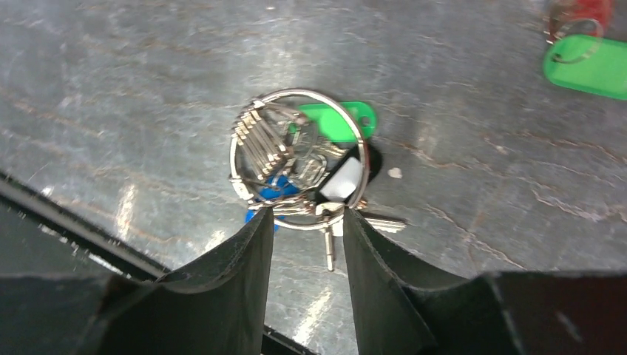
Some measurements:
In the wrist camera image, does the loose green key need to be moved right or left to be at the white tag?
left
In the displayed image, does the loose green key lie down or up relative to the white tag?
up
